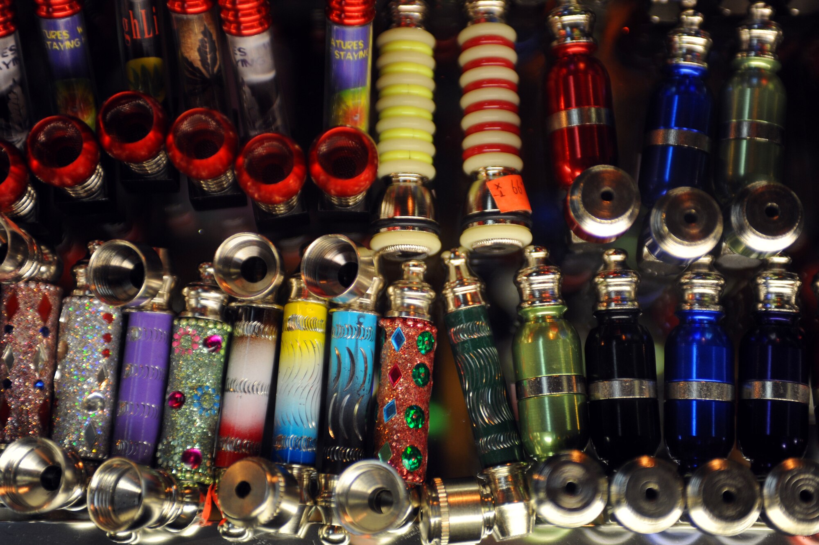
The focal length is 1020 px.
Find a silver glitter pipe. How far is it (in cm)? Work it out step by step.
Position in the image: (86, 369)
Edges: (82, 457), (91, 243)
Span in the image = √((91 - 82)² + (457 - 243)²) = 214 px
Actual span ≈ 6.6 cm
Depth = focal length × actual span / span in the image = 1020 × 6.6 / 214 = 31.5 cm
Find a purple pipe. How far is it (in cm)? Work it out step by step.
Position in the image: (142, 386)
Edges: (132, 460), (150, 313)
Span in the image = √((150 - 132)² + (460 - 313)²) = 148 px
Actual span ≈ 4.6 cm
Depth = focal length × actual span / span in the image = 1020 × 4.6 / 148 = 31.7 cm
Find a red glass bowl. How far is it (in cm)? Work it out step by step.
Position in the image: (201, 144)
Edges: (182, 112), (220, 175)
Span in the image = √((220 - 182)² + (175 - 112)²) = 74 px
Actual span ≈ 2.2 cm
Depth = focal length × actual span / span in the image = 1020 × 2.2 / 74 = 30.3 cm
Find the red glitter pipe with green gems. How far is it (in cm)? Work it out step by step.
Position in the image: (405, 375)
Edges: (402, 478), (412, 260)
Span in the image = √((412 - 402)² + (478 - 260)²) = 218 px
Actual span ≈ 6.7 cm
Depth = focal length × actual span / span in the image = 1020 × 6.7 / 218 = 31.3 cm
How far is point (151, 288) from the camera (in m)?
0.309
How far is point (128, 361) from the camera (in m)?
0.314
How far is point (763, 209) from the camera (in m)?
0.303
